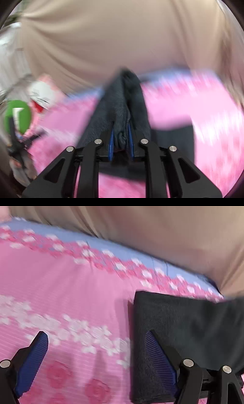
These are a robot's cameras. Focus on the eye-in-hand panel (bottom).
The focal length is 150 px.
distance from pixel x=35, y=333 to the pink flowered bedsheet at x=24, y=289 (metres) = 0.100
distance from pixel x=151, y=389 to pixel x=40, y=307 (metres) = 0.221
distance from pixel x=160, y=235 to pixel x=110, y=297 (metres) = 0.297
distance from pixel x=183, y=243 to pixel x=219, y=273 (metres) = 0.280
